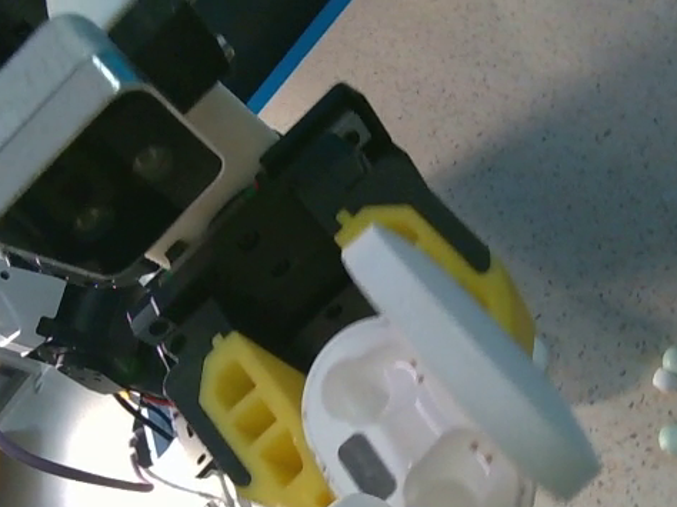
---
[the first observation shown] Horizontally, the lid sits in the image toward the right.
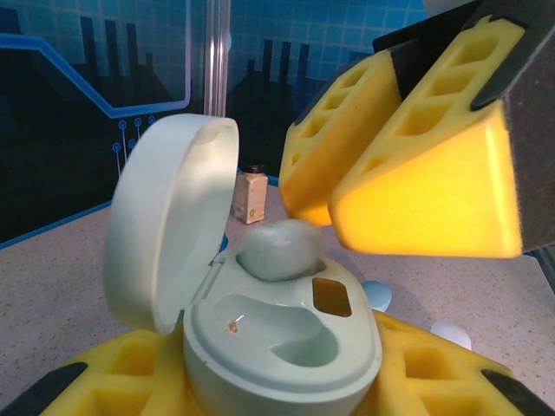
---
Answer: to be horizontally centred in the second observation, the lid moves right.
